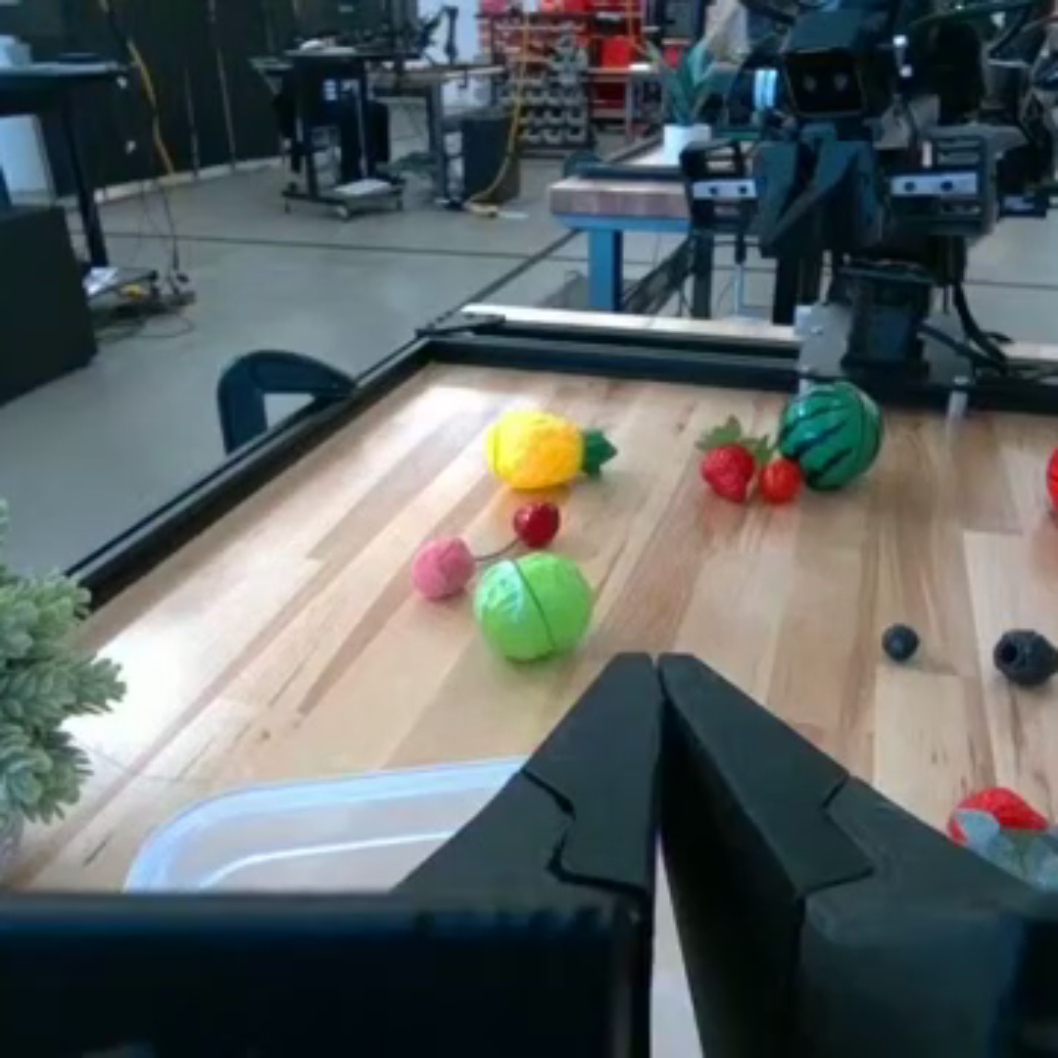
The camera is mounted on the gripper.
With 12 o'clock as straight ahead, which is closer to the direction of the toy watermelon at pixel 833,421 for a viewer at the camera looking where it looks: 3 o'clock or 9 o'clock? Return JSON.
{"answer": "3 o'clock"}
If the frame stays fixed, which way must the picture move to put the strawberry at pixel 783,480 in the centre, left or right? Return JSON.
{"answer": "left"}
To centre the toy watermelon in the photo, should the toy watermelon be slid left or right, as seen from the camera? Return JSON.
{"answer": "left"}
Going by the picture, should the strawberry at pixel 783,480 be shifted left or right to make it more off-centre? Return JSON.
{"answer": "right"}
